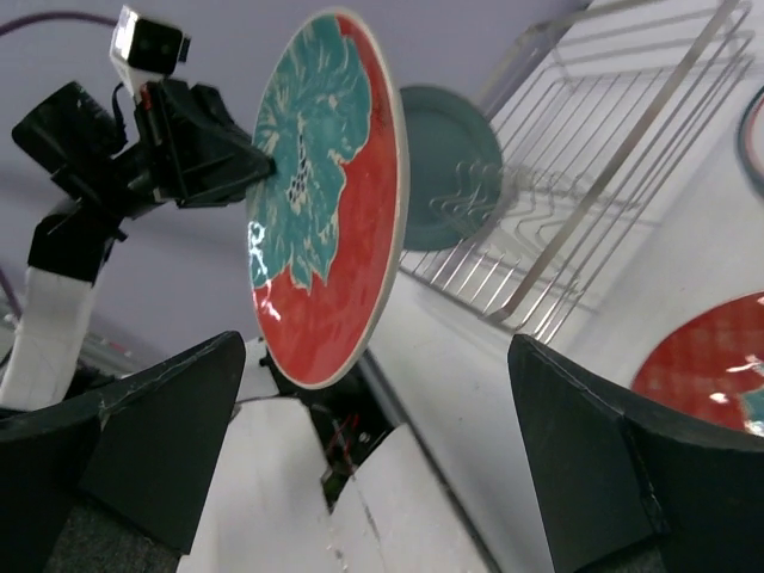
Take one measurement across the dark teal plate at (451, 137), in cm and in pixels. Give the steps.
Physical span ≈ 20.3 cm
Edge pixels: (451, 93), (453, 247)
Span in the image = √((453 - 451)² + (247 - 93)²) = 154 px
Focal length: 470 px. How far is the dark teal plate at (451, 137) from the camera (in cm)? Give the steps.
Distance = focal length · physical span / span in the image = 470 · 20.3 / 154 = 62.0 cm
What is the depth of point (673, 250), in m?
0.433
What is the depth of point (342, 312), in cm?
23.8
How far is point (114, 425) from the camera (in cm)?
8.1
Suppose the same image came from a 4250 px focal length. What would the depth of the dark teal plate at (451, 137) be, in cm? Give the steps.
Distance = focal length · physical span / span in the image = 4250 · 20.3 / 154 = 560.2 cm
